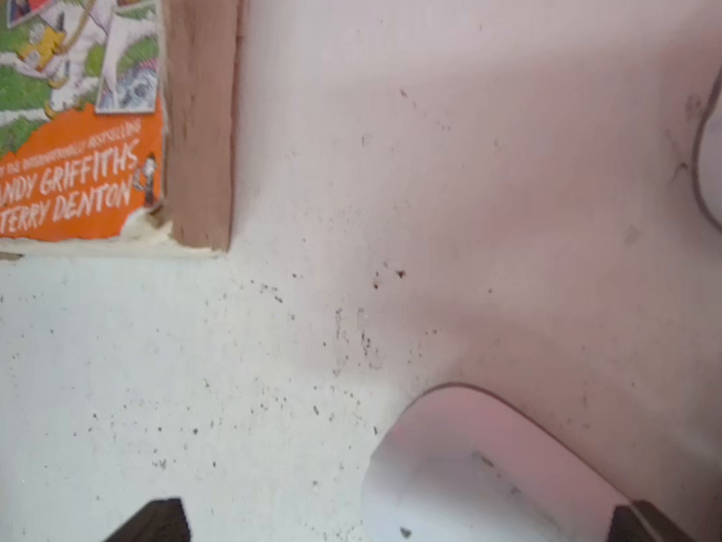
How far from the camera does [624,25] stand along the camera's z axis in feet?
0.418

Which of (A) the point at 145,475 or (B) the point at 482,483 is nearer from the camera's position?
(B) the point at 482,483

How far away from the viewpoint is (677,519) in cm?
10.9

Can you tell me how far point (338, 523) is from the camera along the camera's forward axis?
0.505 feet

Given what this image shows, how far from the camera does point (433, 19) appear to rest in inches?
6.16

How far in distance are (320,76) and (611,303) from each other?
0.427ft

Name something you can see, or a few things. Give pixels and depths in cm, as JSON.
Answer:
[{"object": "upside-down white mouse", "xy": [486, 531], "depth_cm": 10.8}]

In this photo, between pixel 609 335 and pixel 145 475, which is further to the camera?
pixel 145 475

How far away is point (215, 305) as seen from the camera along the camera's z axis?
0.615 feet

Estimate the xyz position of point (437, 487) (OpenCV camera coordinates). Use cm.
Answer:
(2.0, 5.3, 11.5)

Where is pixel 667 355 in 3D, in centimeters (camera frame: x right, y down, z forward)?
(8.5, 2.2, 11.4)

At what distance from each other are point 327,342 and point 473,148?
0.081 meters

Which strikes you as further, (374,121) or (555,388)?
(374,121)

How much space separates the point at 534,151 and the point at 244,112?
0.391ft

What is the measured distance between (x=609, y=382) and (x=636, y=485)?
27 mm

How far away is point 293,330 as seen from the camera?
6.69 inches

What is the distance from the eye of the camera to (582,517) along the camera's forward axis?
100 mm

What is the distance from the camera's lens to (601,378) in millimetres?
121
